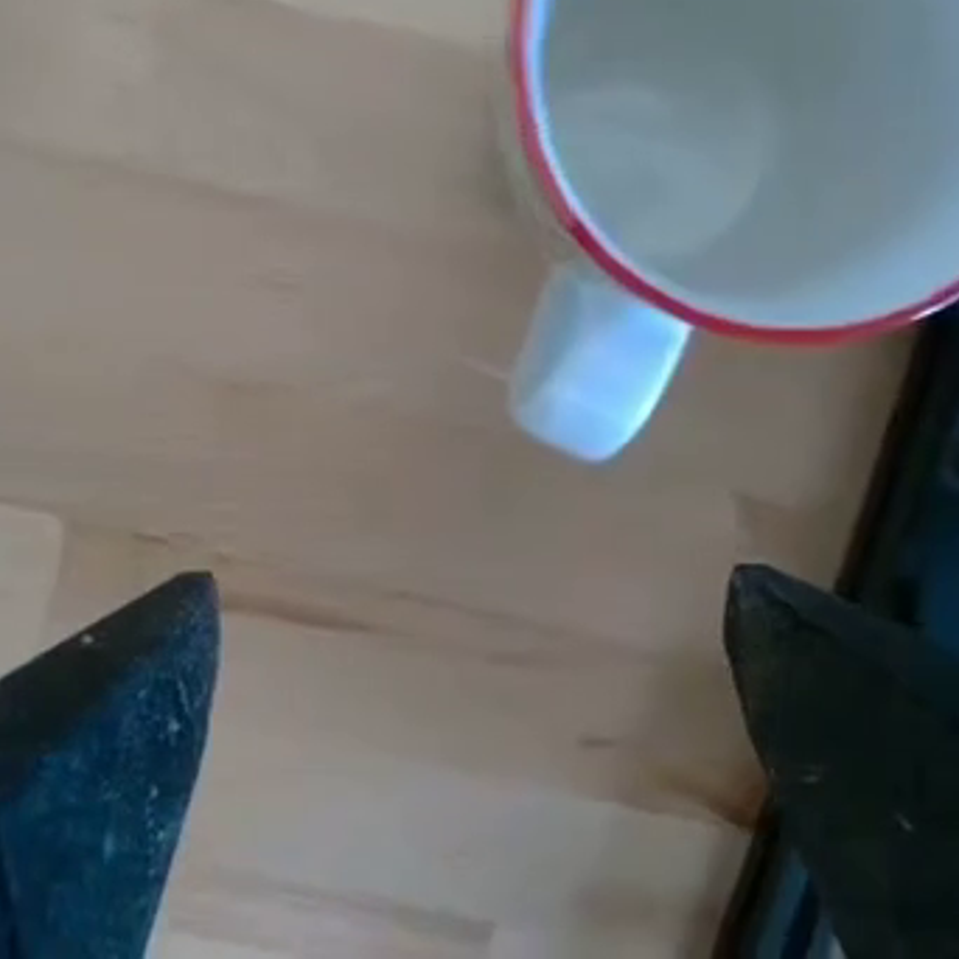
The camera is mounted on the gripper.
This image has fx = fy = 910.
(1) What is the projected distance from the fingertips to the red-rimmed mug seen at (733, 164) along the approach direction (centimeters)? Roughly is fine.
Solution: 14 centimeters
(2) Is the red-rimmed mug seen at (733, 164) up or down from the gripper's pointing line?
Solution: up
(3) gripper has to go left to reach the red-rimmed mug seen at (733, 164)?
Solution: no
